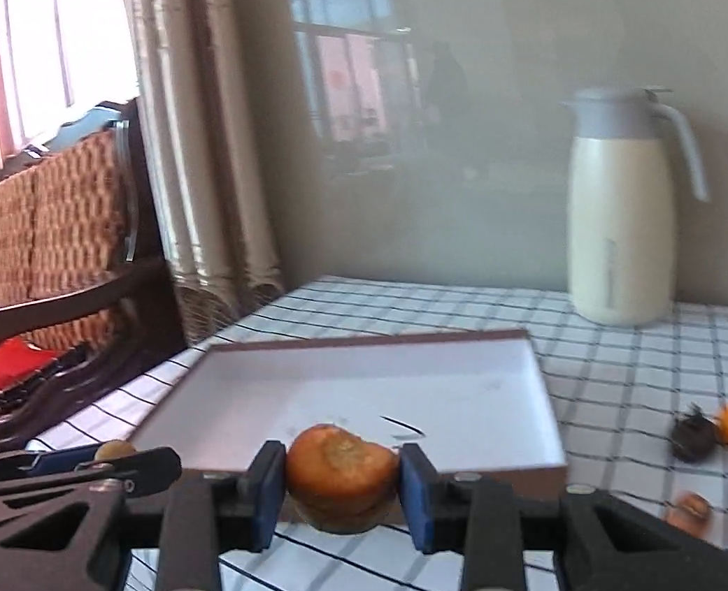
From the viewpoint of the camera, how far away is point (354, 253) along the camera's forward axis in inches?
34.50

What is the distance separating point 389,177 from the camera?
79.7cm

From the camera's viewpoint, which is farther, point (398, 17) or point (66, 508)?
point (398, 17)

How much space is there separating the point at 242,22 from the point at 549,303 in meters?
0.716

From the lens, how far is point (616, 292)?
1.779 feet

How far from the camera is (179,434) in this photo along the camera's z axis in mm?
436

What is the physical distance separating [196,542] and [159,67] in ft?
2.933

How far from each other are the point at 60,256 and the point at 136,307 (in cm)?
34.1

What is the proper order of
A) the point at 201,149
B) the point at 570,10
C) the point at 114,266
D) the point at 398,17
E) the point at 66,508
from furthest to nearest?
the point at 114,266
the point at 201,149
the point at 398,17
the point at 570,10
the point at 66,508

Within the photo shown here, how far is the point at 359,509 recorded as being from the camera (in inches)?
4.60

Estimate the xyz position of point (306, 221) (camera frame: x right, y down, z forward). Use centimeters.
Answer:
(-10.0, -13.2, 90.9)

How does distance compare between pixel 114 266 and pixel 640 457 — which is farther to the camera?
pixel 114 266

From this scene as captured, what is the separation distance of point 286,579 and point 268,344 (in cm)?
28.2

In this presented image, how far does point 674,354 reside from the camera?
47.9cm

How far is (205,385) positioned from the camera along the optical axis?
0.510 meters

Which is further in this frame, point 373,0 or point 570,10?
point 373,0

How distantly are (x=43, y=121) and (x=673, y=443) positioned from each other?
77.03 inches

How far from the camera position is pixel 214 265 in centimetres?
86.6

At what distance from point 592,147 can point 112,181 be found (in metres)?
0.862

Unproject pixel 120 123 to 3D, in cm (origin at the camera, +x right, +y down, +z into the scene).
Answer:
(-47.5, -34.8, 90.8)

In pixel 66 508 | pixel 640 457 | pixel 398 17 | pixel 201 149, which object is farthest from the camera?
pixel 201 149

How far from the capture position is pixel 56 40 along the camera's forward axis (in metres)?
1.310

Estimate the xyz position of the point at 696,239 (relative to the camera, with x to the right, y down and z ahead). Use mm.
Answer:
(434, -79, 577)
